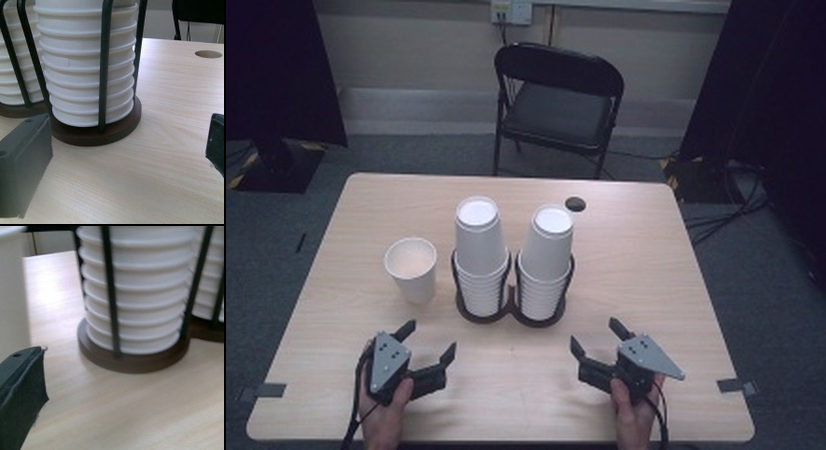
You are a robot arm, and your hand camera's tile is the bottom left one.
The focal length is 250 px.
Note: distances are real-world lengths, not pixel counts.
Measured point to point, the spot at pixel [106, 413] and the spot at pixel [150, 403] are 3.3 cm apart.
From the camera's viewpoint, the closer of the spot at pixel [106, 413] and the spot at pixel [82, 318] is the spot at pixel [106, 413].
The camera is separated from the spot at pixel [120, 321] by 18.9 cm.
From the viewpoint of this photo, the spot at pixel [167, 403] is 17.8 cm away.
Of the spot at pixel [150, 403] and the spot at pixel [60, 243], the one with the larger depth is the spot at pixel [60, 243].
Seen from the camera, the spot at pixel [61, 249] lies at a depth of 158.5 cm.
